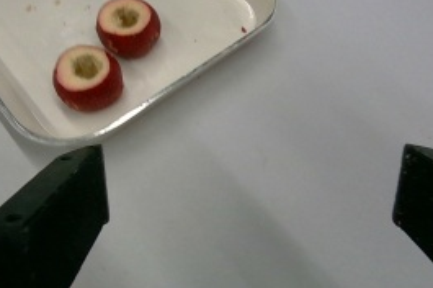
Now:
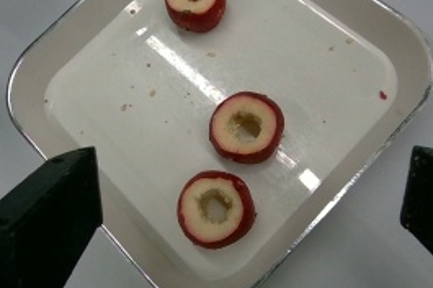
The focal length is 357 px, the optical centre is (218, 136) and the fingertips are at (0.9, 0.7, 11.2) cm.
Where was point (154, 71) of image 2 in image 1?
out of view
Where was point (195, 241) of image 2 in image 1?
[62, 91]
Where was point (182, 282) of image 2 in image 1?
[34, 125]
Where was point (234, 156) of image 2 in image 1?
[112, 40]
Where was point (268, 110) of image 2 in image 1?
[146, 8]
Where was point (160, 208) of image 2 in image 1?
[40, 82]
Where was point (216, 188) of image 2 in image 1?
[91, 54]
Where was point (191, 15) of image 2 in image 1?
out of view
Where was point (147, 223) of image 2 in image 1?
[22, 88]
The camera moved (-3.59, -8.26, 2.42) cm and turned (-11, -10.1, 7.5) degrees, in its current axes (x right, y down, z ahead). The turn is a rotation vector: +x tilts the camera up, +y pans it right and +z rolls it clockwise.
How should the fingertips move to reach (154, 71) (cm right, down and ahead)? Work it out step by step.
Same point in image 1: out of view, so can't triangulate
Estimated depth: about 17.6 cm
Right of the camera = (x - centre x) * depth / focal length = (154 - 218) * 17.6 / 357 = -3.2 cm
Down from the camera = (y - centre y) * depth / focal length = (71 - 136) * 17.6 / 357 = -3.2 cm
Offset = (right, down, depth) - fingertips = (-3.2, -3.2, 17.6) - (0.9, 0.7, 11.2) = (-4.1, -3.9, 6.4) cm
Is that point where the fingertips would close? no
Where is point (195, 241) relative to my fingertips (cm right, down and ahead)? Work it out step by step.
Same point in image 1: (62, 91)
Lens distortion: small
With the camera's turn undone = (62, 91) rotated by (11, 10.1, -7.5) degrees = (119, 40)
Disparity in y = 40 - 241 = -201 px
Pixels from centre = 40 - 136 = -96 px
Depth = (focal length * move down - pixels from centre * move ahead) / disparity = (357 * (-8.26) - (-96) * 2.42) / (-201) = (-2948.82 - (-232.32)) / (-201) = -2716.5 / (-201) = 13.5 cm
Right of the camera = (x - centre x) * depth / focal length = (195 - 218) * 13.5 / 357 = -0.9 cm
Down from the camera = (y - centre y) * depth / focal length = (241 - 136) * 13.5 / 357 = 4.0 cm
Offset = (right, down, depth) - fingertips = (-0.9, 4.0, 13.5) - (0.9, 0.7, 11.2) = (-1.8, 3.3, 2.3) cm
Is that point where the fingertips would close? no
